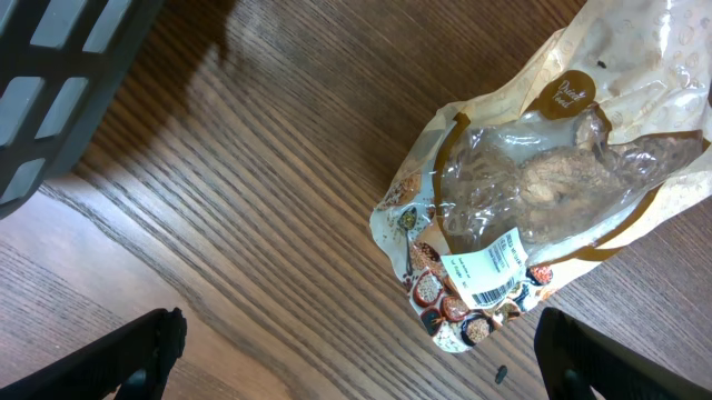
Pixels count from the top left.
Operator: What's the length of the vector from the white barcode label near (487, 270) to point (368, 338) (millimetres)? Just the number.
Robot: 84
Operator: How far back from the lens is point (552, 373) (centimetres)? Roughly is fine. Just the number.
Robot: 9
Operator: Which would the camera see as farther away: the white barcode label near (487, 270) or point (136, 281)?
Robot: point (136, 281)
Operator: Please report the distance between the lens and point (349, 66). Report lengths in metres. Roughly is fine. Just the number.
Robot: 0.17
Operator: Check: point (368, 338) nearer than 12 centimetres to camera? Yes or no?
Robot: No.
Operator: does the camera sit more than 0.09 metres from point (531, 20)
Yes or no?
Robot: Yes.
